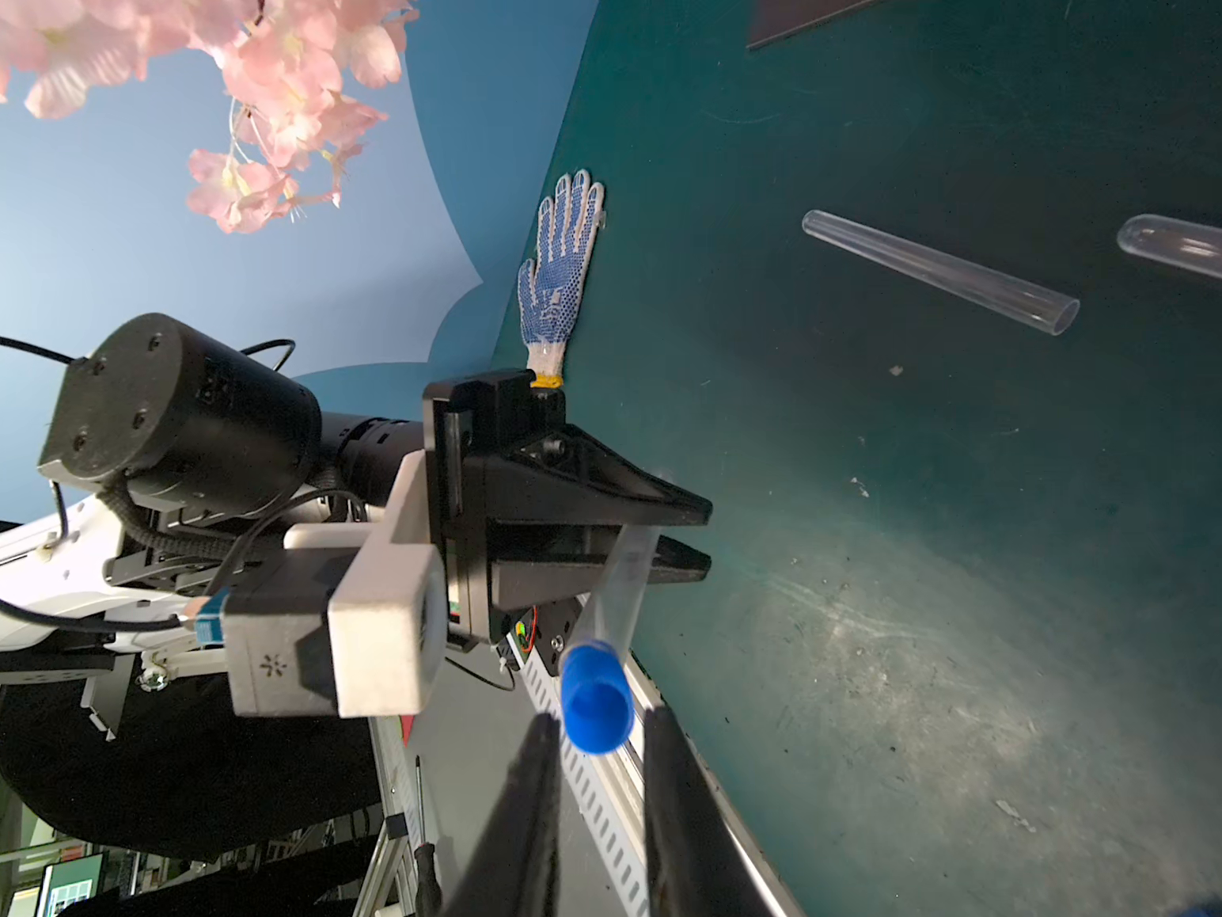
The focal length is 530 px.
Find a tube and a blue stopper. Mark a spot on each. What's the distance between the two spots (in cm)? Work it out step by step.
Tube: at (1024, 302), depth ≈ 24.0 cm
Blue stopper: at (597, 694), depth ≈ 10.8 cm
Difference across the image ≈ 22.1 cm
Depth difference = 24.0 - 10.8 = 13.2 cm
Total distance = sqrt(difference across the image^2 + depth difference^2) = sqrt(22.1^2 + 13.2^2) = 25.7 cm
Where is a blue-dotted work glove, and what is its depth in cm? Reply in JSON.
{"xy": [570, 215], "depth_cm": 56.8}
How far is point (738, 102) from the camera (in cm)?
39.6
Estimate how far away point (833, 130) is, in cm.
32.8
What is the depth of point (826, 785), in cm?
28.5
